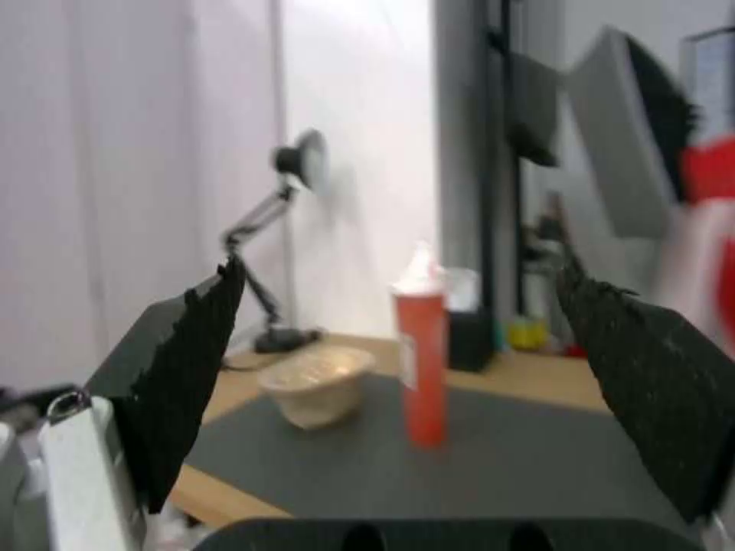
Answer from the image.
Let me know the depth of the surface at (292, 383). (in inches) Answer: 26.1 inches
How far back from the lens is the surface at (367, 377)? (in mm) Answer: 830 millimeters
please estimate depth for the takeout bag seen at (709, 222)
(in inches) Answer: 11.2 inches
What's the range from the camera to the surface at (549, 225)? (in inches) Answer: 93.9 inches
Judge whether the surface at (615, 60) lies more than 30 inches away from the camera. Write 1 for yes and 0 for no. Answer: 1
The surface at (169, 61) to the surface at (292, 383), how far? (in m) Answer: 1.083 meters
